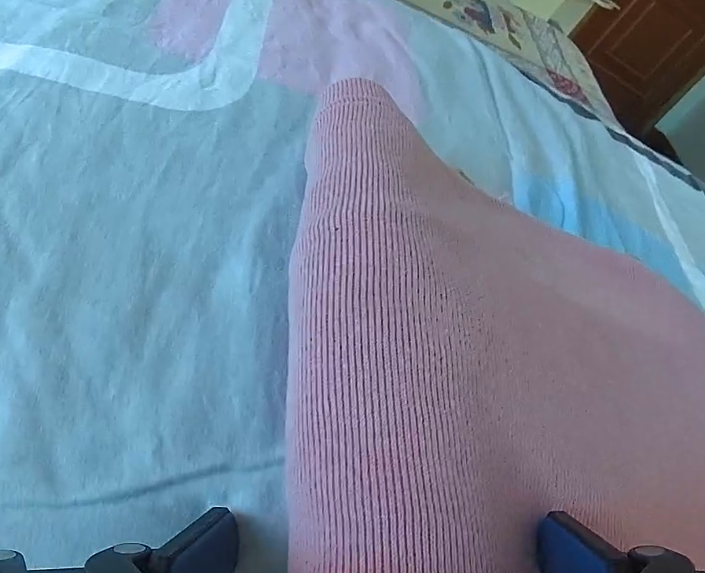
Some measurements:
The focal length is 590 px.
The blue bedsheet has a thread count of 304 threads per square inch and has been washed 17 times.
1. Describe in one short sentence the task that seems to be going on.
The gripper seems to be handling or folding a pink knitted garment on a bed.
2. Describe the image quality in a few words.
Slightly soft and grainy, indoor light
3. Compared to the patterned bedsheet at 37,244, how much farther from the lens is the surface at 628,45? (in millimetres) Digits only.
2603
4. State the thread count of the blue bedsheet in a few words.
304 threads per square inch
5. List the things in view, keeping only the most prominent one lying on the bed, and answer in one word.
Garment
